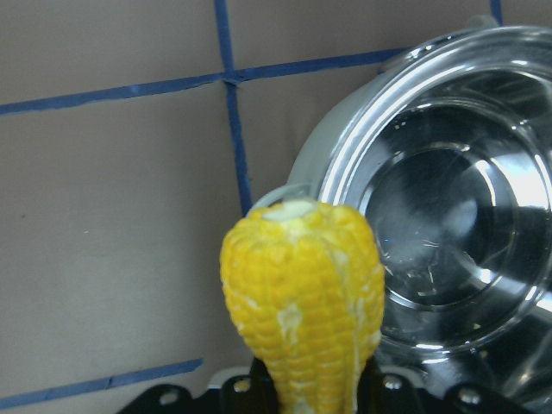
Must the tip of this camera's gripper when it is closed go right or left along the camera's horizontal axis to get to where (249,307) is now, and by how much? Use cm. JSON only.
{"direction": "left", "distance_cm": 2.0}

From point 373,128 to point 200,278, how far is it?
20.4 cm

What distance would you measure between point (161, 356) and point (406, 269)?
225 millimetres

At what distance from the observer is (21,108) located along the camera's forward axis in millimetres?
325

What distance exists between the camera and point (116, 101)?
0.332 meters

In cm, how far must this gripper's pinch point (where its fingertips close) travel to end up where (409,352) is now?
19.9

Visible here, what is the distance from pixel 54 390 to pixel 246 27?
0.350 m

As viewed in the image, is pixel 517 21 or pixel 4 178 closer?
pixel 4 178

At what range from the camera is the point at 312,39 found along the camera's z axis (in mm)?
342

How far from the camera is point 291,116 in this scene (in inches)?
13.59

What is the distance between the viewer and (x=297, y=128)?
34.6cm

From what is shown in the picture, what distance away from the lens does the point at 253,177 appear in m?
0.346

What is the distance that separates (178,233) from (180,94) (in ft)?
0.385

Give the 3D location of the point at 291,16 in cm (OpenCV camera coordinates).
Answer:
(1.2, -16.3, 34.0)

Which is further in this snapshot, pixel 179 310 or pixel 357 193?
pixel 179 310

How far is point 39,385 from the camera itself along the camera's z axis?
34.0cm

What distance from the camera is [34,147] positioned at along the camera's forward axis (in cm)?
32.8

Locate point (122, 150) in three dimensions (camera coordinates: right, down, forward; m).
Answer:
(-0.130, -0.049, 0.334)

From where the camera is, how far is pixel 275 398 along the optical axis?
0.111m

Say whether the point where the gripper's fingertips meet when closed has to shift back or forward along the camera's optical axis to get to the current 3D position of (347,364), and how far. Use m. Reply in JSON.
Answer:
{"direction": "back", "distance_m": 0.045}

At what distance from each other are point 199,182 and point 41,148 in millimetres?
131

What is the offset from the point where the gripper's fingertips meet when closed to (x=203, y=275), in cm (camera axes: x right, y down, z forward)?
(-7.8, 0.1, 18.7)

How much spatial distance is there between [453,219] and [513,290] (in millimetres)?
76

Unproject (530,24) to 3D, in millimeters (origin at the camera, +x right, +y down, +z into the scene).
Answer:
(228, -166, 359)
